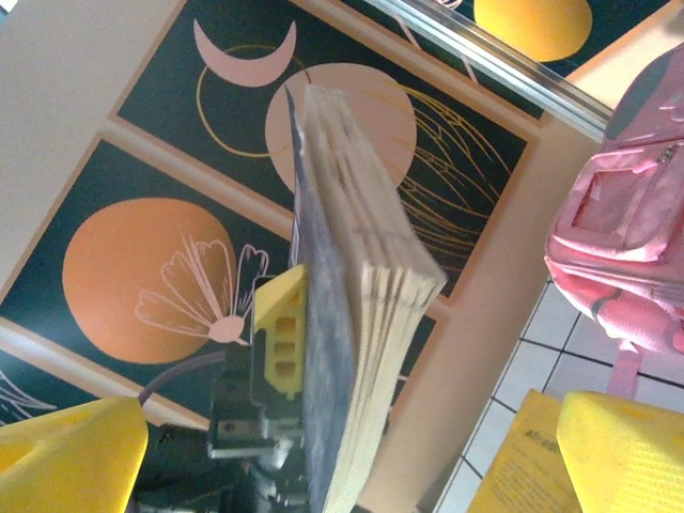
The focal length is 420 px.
The yellow booklet at pixel (524, 460) is how far from the camera? -> around 48.8 cm
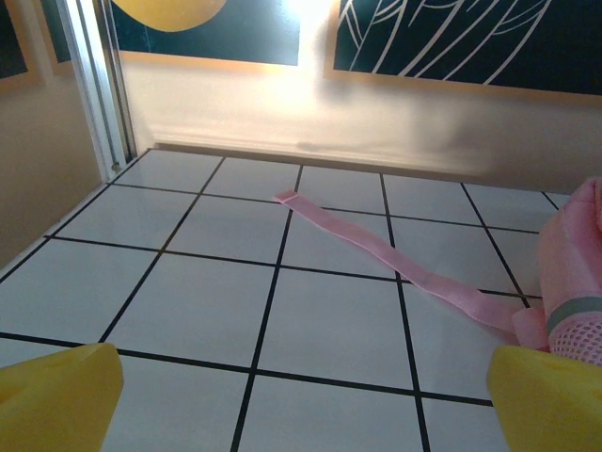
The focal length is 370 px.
The pink strap at pixel (395, 254) is how far from the camera? -> around 33.1 cm
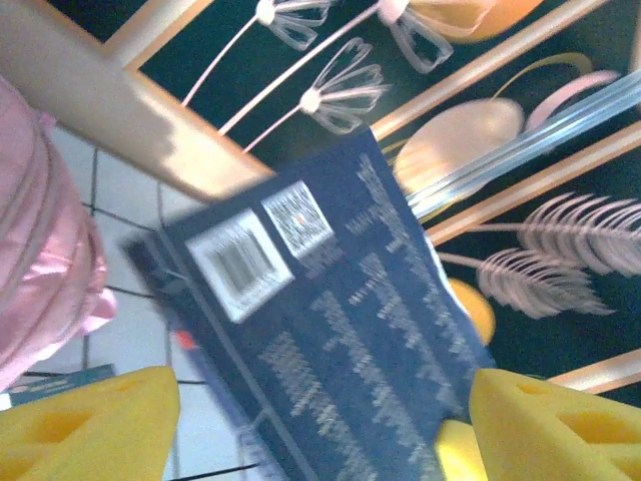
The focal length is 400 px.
The back wall at pixel (470, 56) is how far from the camera? -> around 58.8 cm
